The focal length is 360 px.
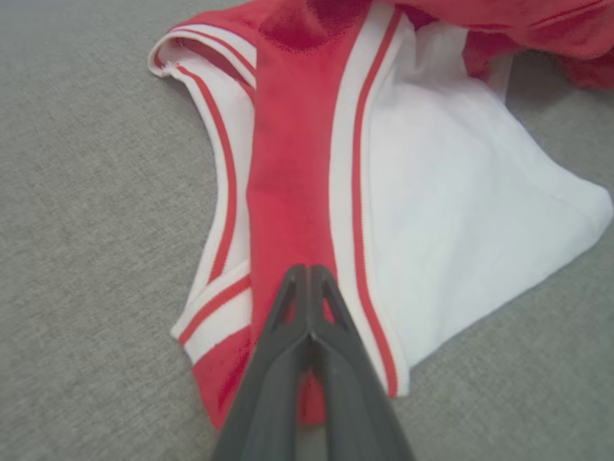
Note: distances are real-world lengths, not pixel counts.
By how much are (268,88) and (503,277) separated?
11.3 centimetres

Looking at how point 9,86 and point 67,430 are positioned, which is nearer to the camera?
point 67,430

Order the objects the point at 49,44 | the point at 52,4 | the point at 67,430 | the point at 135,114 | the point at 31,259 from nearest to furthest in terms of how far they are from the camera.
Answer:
the point at 67,430, the point at 31,259, the point at 135,114, the point at 49,44, the point at 52,4

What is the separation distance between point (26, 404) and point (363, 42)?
16.6cm

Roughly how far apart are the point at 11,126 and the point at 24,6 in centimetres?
14.5

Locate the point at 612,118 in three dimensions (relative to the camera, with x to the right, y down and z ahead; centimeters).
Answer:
(17.7, -6.5, 20.4)

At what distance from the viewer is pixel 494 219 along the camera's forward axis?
14.3cm

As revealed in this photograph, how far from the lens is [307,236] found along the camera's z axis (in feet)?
0.389

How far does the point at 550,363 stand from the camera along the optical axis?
120 mm

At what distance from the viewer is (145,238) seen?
0.425ft

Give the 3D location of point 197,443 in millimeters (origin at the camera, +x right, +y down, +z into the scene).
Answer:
(-30, 58, 96)

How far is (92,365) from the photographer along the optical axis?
104 mm

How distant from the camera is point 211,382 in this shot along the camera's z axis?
0.329ft

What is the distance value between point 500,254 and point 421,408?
0.066 meters

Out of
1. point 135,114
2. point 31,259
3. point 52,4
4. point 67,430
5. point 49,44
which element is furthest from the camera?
point 52,4

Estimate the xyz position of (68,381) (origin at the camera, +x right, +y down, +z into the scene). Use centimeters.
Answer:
(-6.8, 4.3, 10.1)

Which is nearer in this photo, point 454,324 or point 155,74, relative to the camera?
point 454,324

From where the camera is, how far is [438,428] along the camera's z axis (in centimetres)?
10.5

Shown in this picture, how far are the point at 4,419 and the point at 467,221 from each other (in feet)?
0.525

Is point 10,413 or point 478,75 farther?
point 478,75

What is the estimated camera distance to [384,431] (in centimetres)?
5.9

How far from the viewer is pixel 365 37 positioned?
0.147 m

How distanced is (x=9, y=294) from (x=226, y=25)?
5.74 inches
